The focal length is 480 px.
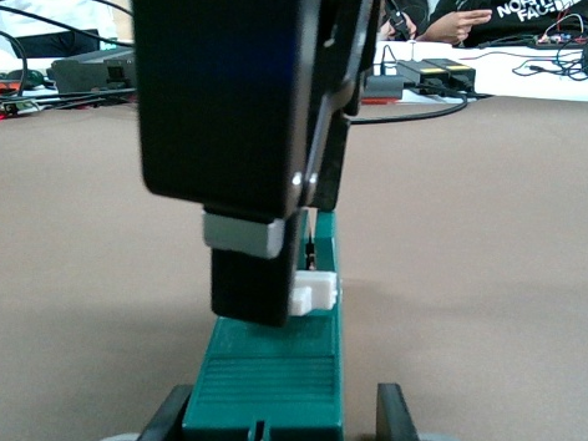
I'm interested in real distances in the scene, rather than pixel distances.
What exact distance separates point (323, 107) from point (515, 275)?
163 mm

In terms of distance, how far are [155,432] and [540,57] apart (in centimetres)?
102.9

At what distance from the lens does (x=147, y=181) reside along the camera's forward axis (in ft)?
0.362

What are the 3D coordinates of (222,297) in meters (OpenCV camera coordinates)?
(-0.020, 0.021, 0.134)

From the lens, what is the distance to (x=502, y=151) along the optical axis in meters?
0.416

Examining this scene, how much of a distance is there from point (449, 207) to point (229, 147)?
240 mm

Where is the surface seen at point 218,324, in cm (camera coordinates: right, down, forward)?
(-2.5, 3.5, 16.2)

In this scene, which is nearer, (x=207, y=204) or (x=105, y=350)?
(x=207, y=204)

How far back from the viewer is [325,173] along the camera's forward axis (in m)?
0.185

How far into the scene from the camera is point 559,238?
0.266 metres

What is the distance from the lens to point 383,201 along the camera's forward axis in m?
0.328

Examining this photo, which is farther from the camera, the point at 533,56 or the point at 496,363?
the point at 533,56

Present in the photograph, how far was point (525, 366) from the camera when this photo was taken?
17.6 centimetres

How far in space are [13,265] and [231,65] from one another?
23.4cm

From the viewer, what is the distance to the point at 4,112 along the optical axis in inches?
24.79

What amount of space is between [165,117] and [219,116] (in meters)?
0.012

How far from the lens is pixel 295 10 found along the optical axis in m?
0.092

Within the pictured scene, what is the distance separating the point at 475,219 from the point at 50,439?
246 mm

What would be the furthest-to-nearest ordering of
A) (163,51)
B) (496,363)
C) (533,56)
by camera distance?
(533,56), (496,363), (163,51)

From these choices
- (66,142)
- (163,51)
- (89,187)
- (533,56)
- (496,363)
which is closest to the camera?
(163,51)

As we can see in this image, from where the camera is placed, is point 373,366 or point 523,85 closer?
point 373,366

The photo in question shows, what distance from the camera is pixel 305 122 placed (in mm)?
106

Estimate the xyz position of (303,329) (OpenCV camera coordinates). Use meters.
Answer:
(0.003, 0.036, 0.157)
